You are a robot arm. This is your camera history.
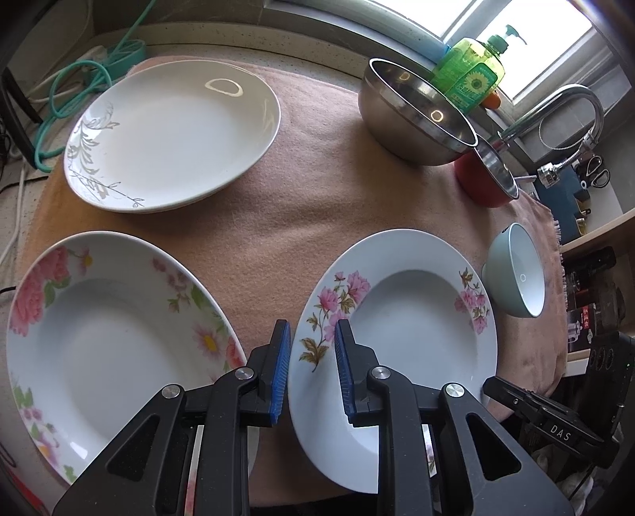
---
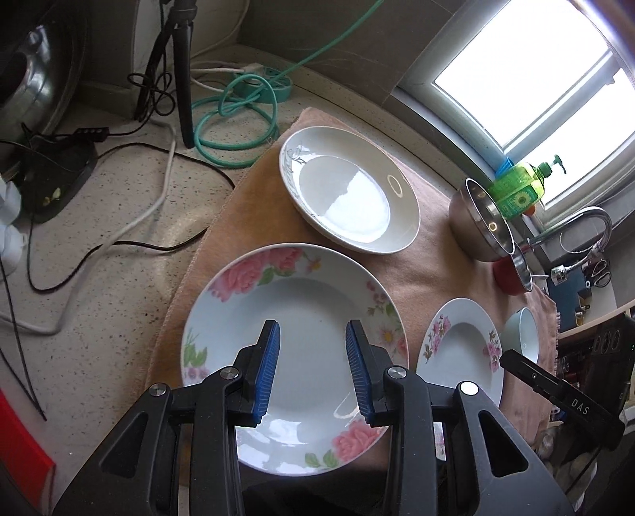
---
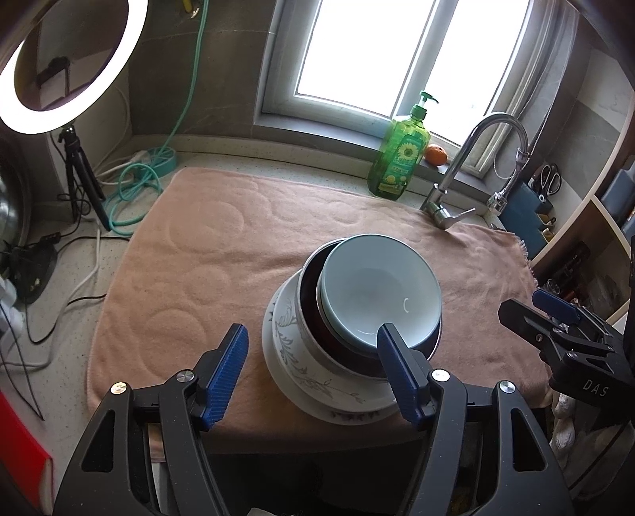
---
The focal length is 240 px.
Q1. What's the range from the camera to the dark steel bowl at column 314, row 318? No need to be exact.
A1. roughly 18 centimeters

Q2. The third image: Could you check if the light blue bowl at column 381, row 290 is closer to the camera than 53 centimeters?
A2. yes

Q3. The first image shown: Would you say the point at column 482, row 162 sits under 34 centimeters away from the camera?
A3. yes

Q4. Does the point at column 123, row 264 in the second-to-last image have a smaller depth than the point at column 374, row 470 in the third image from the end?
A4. no

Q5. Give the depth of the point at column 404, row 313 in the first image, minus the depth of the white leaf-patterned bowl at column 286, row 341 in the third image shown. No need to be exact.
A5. -6 centimeters

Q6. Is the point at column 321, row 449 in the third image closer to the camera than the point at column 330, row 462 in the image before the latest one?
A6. no

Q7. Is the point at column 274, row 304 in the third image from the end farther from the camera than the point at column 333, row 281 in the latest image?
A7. no

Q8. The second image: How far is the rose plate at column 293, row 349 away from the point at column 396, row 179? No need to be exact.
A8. roughly 25 centimeters

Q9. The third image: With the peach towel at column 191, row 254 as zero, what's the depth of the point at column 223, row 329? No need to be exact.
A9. roughly -5 centimeters

